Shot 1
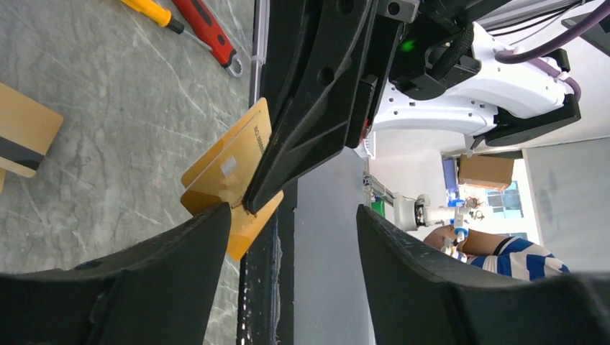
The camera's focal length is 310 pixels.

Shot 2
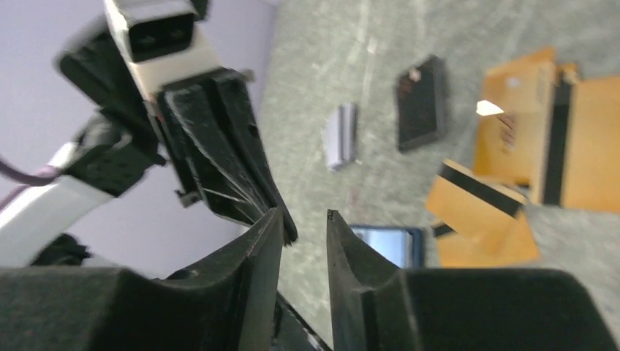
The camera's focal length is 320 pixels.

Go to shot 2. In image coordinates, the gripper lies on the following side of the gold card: left.
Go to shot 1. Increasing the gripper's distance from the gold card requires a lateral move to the right.
